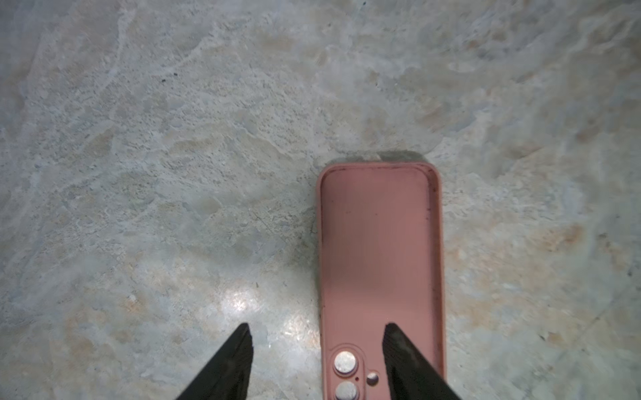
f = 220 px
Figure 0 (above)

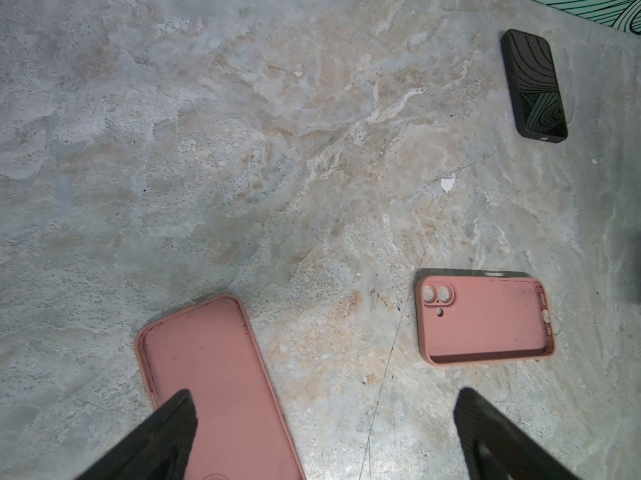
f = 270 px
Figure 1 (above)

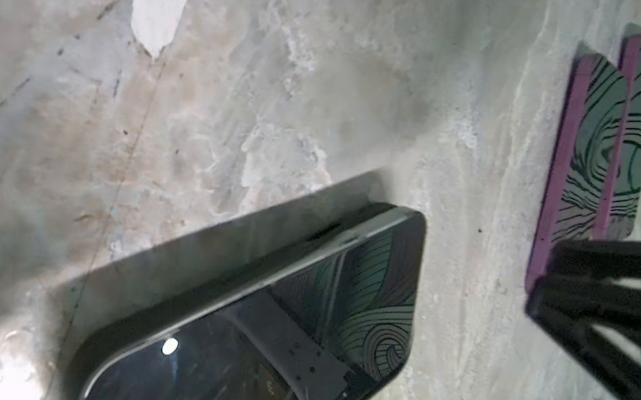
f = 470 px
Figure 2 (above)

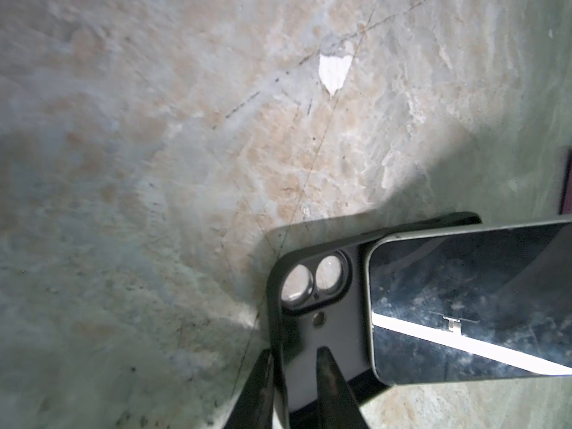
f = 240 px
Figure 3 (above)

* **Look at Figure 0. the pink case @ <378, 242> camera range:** 141 millimeters.
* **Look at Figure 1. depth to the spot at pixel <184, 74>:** 249 millimeters.
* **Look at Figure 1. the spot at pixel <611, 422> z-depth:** 269 millimeters.
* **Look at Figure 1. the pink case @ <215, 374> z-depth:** 195 millimeters.
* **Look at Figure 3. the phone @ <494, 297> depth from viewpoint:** 105 millimeters.
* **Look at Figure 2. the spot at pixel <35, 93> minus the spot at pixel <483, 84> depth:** -168 millimeters.
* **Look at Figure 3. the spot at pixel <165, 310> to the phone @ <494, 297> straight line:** 137 millimeters.
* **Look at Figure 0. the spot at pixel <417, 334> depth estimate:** 142 millimeters.
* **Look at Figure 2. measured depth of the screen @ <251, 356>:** 153 millimeters.
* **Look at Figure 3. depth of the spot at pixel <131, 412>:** 77 millimeters.
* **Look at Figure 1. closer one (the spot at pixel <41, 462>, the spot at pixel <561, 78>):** The spot at pixel <41, 462>.
